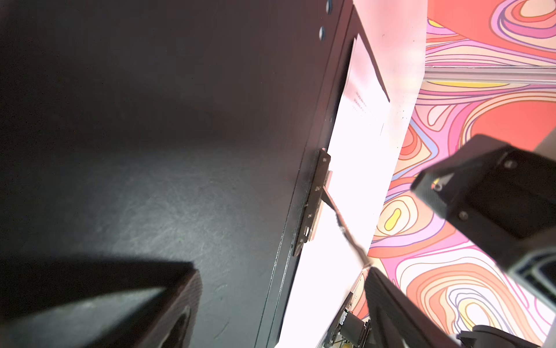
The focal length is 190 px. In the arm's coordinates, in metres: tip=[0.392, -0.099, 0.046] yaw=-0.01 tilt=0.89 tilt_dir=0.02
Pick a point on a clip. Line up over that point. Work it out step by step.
Clip: at (314, 204)
Spot straight below the gripper: (230, 247)
Offset right in the picture ~ 0.095 m
Offset up in the picture ~ -0.020 m (measured parallel to the ground, though from here the point appears above the landing spot)
Picture right, in the arm's axes = (cos(yaw), sin(yaw)) = (cos(-0.01), sin(-0.01)) = (1.000, -0.010)
Picture up, in the arm's axes = (-sin(yaw), cos(yaw)) = (0.010, 1.000)
Move = offset right * picture right + offset up * picture up = 0.095 * (1.000, -0.010) + (-0.020) * (0.010, 1.000) = (0.095, -0.021) m
Target = tip + move = (0.392, -0.099) + (0.095, -0.021) = (0.487, -0.120) m
Distance to move = sqrt(0.095**2 + (-0.021)**2) = 0.097 m
Lined up before the move (within 0.02 m)? 0.097 >= 0.02, so no
